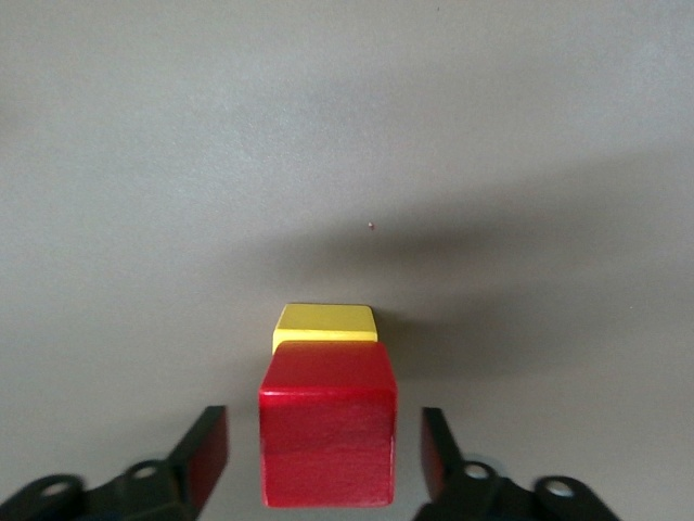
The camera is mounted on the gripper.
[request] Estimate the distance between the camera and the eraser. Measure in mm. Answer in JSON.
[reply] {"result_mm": null}
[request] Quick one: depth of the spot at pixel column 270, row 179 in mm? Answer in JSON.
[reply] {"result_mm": 224}
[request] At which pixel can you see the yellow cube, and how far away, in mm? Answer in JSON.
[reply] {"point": [323, 321], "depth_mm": 208}
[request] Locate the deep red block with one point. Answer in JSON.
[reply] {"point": [326, 435]}
